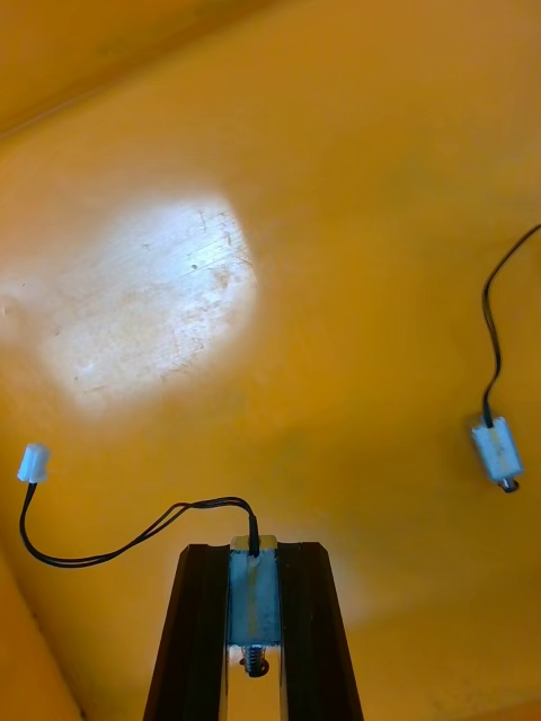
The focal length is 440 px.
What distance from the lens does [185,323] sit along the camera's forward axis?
15.8cm

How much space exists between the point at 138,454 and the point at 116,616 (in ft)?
0.234

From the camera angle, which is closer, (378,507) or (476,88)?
(476,88)

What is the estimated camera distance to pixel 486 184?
0.467ft

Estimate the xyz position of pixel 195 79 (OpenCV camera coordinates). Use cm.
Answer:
(-2.1, -9.0, 14.6)

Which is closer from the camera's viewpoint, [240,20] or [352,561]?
[240,20]

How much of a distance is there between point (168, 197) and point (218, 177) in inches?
0.73

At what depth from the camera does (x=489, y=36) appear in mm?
136

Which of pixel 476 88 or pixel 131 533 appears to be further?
pixel 131 533

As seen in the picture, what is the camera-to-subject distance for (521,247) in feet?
0.473

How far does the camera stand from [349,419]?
0.158m

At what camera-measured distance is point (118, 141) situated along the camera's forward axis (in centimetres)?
15.1

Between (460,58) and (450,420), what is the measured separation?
0.388 ft

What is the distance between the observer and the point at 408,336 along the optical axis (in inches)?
5.98

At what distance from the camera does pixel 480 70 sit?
138 millimetres

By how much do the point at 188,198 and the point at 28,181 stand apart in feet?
0.191

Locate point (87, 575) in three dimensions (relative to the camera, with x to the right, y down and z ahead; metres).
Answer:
(-0.070, 0.091, 0.177)

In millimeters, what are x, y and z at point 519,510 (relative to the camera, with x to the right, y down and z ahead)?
(93, 58, 157)

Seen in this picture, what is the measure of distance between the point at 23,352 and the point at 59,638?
121mm

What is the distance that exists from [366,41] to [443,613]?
20.3cm

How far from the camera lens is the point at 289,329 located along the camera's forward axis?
0.155 meters
